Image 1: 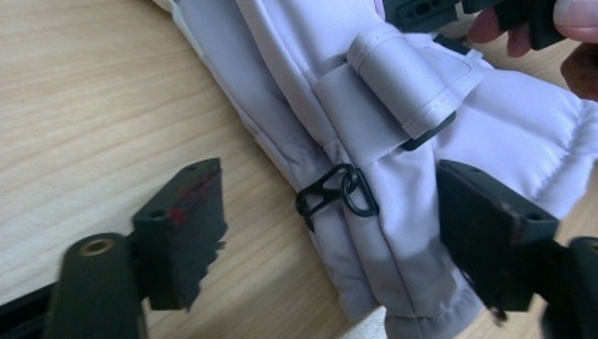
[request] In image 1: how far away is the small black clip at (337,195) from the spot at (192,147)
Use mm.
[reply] The real-world distance between the spot at (192,147) and the small black clip at (337,195) is approximately 62 millimeters.
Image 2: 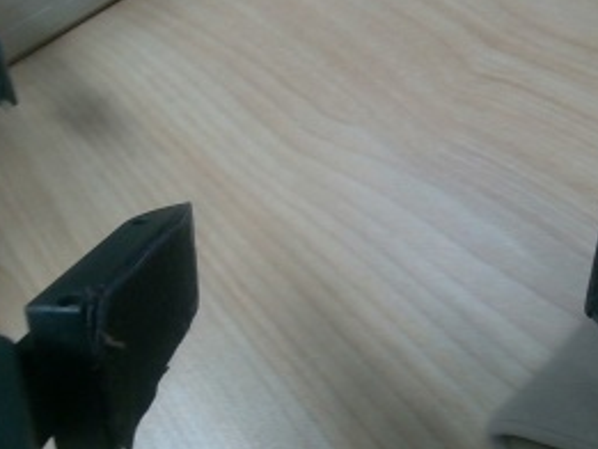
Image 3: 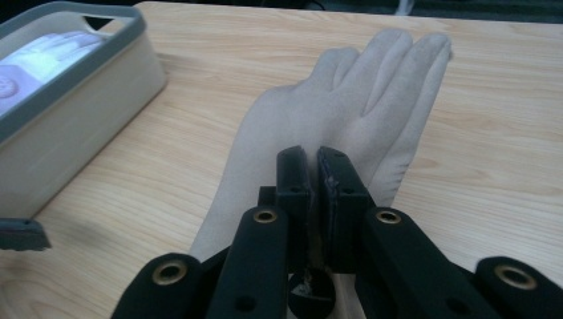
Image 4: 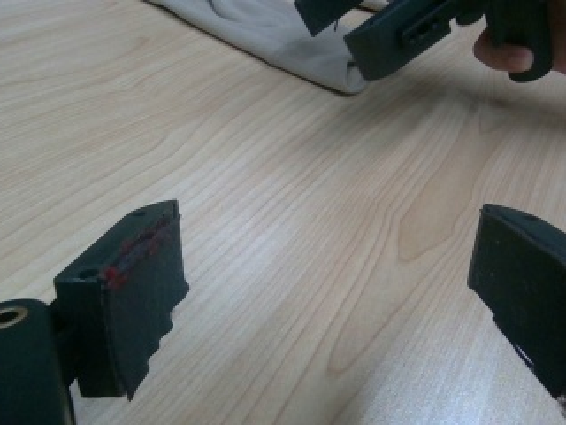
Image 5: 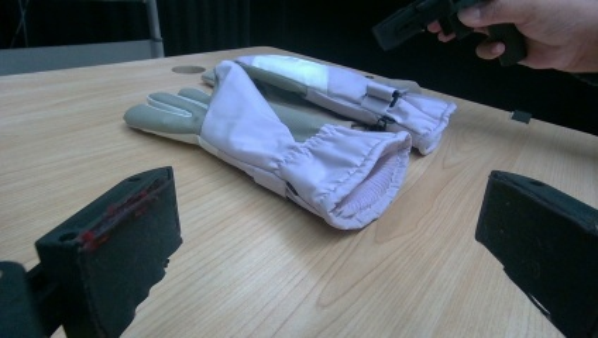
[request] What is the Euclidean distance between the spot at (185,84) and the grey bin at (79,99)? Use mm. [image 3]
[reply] A string stretched from the spot at (185,84) to the grey bin at (79,99) would measure 126 millimeters.
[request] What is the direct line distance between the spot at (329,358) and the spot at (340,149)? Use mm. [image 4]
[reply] The estimated distance from the spot at (340,149) to the spot at (329,358) is 116 millimeters.
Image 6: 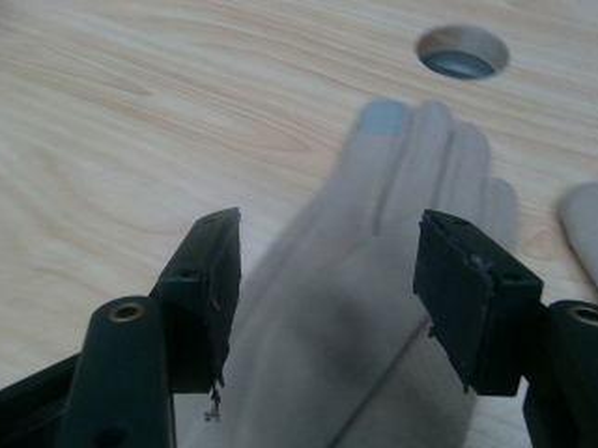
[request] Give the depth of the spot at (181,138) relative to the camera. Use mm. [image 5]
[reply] The distance between the lens and the spot at (181,138) is 256 millimeters.
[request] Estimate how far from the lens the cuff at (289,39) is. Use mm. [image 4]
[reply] Measured from the camera, the cuff at (289,39) is 284 millimeters away.
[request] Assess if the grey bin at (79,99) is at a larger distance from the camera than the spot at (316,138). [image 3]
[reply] Yes.
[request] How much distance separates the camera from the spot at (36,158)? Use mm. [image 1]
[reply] The spot at (36,158) is at a depth of 101 millimeters.
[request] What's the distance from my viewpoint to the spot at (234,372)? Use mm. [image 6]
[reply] From where the picture was taken, the spot at (234,372) is about 138 millimeters away.
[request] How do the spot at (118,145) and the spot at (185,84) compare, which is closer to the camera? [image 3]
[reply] Of the spot at (118,145) and the spot at (185,84), the shallower in depth is the spot at (118,145).
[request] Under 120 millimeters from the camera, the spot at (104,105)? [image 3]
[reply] No.
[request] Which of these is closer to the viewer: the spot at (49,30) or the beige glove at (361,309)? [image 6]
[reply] The spot at (49,30) and the beige glove at (361,309) differ in depth, and the closer of them is the beige glove at (361,309).
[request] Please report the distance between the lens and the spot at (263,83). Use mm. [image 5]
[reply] Measured from the camera, the spot at (263,83) is 348 millimeters away.
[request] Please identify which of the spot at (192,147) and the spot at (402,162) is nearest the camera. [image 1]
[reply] Between the spot at (402,162) and the spot at (192,147), the nearer to the camera turns out to be the spot at (402,162).
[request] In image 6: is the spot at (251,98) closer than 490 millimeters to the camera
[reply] Yes.
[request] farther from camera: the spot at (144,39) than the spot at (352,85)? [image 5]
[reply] Yes.
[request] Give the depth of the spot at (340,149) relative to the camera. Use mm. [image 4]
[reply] Seen from the camera, the spot at (340,149) lies at a depth of 208 millimeters.
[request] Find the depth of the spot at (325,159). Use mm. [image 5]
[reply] The camera's distance to the spot at (325,159) comes out to 201 millimeters.
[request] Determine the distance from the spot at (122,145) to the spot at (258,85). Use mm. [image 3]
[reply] The spot at (122,145) and the spot at (258,85) are 167 millimeters apart.
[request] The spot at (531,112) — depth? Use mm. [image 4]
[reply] The z-distance from the camera to the spot at (531,112) is 262 millimeters.
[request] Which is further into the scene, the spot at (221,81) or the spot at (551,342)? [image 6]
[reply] Depth comparison of the spot at (221,81) and the spot at (551,342): the farther is the spot at (221,81).
